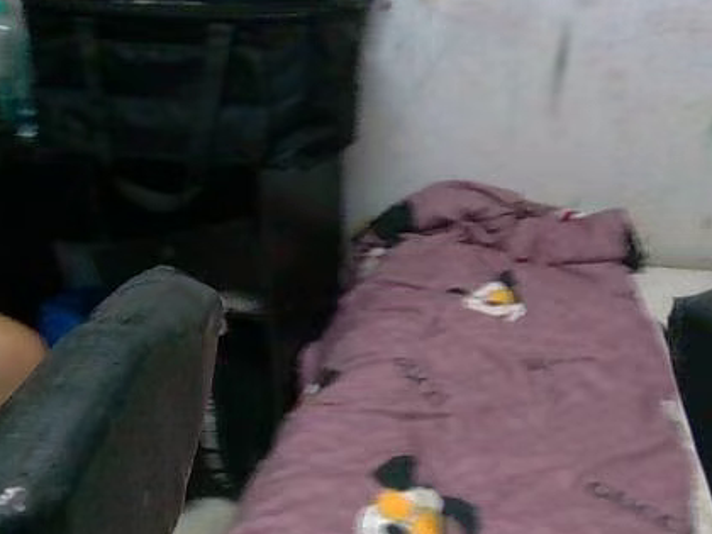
Query: How much farther from the camera is the point at (238, 109) than the point at (160, 383)?
[A] 7.3 inches
[B] 15.6 inches
[C] 33.4 inches
Result: C
Query: When you look at this photo, can you tell me which of the two, the point at (363, 333) or the point at (711, 480), is positioned farther away from the camera that took it?
[A] the point at (363, 333)
[B] the point at (711, 480)
Result: A
Query: Measure the straight-line distance from the point at (238, 109) to the point at (711, 480).
[A] 17.0 inches
[B] 4.0 inches
[C] 35.1 inches
[D] 8.2 inches
Result: C
Query: Estimate the distance that separates the point at (236, 109) and the point at (92, 177).
[A] 11.5 inches
[B] 7.4 inches
[C] 4.8 inches
Result: A
